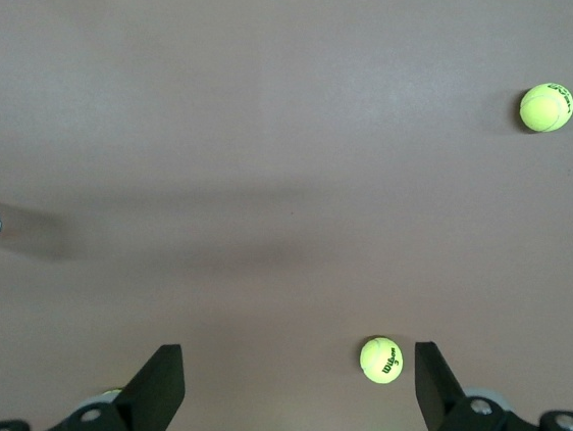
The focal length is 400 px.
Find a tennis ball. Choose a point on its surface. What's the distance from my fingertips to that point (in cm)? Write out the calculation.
Where the fingertips would meet: pixel (299, 348), depth ≈ 16.4 cm
Tennis ball: pixel (545, 105), depth ≈ 53.8 cm
Ahead = object depth - fingertip depth = 53.8 - 16.4 = 37.4 cm
Right of the fingertips ≈ 31.4 cm
Down from the fingertips ≈ -19.6 cm
Straight-line distance = √(ahead² + right² + down²) = √(37.4² + 31.4² + (-19.6)²) = 52.6 cm
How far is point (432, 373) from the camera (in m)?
0.125
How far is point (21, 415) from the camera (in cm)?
70.7
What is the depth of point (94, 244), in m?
0.646
